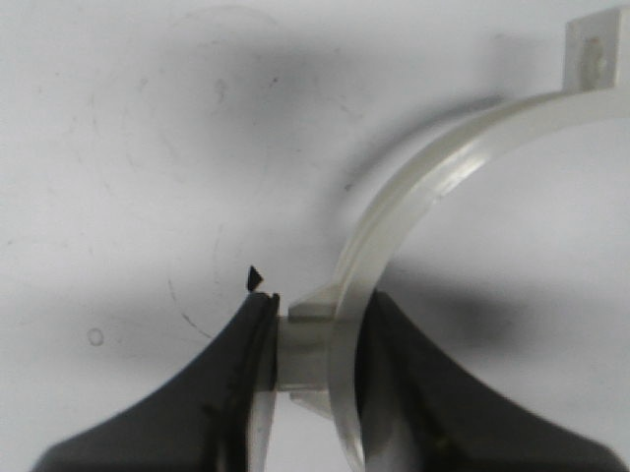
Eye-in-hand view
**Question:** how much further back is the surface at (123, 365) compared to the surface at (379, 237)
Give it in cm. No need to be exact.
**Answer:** about 5 centimeters

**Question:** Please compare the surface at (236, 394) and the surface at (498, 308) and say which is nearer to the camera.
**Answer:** the surface at (236, 394)

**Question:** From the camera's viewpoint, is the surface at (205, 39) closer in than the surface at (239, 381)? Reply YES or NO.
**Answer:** NO

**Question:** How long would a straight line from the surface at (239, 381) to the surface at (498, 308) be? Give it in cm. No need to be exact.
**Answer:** about 11 centimeters

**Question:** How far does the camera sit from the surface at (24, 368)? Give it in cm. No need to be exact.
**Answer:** about 15 centimeters

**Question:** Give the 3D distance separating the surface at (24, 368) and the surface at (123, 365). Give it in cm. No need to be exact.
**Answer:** about 3 centimeters

